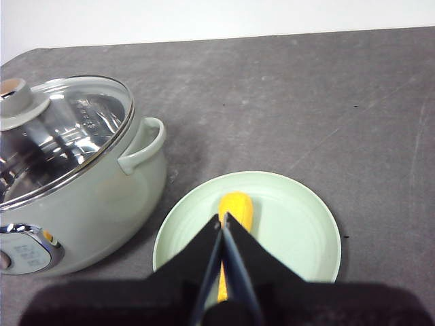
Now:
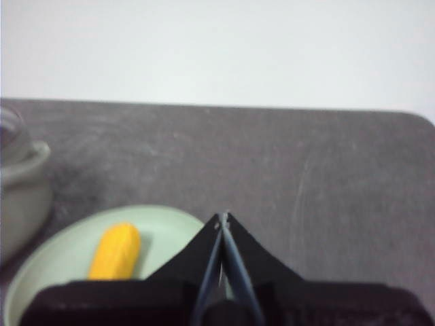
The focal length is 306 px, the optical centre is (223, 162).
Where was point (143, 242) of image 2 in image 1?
[254, 206]
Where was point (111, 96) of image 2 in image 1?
[189, 34]
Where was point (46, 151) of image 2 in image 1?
[161, 126]
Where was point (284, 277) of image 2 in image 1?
on the gripper
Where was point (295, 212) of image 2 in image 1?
[412, 171]
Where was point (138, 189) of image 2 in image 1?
[237, 145]
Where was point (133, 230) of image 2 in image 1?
[245, 197]
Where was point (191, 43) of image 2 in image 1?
out of view
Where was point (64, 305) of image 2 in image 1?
on the gripper
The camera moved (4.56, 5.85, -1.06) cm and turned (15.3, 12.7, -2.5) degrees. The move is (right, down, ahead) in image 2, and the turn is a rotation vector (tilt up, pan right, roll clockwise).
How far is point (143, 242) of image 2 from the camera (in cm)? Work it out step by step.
Match in image 1: (254, 206)
Lens distortion: small
With the camera's turn undone = (254, 206) rotated by (-15.3, -12.7, 2.5) degrees = (181, 295)
Disparity in y = 295 - 242 = 53 px
Pixels from centre = 295 - 162 = 133 px
Depth = (focal length * move down - pixels from centre * move ahead) / disparity = (306 * 5.85 - 133 * (-1.06)) / 53 = (1790.1 - (-140.98)) / 53 = 1931.08 / 53 = 36.4 cm
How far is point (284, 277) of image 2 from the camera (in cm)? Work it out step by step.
Match in image 1: it moves with the camera, so can't triangulate
Depth by eye ≈ 8.1 cm
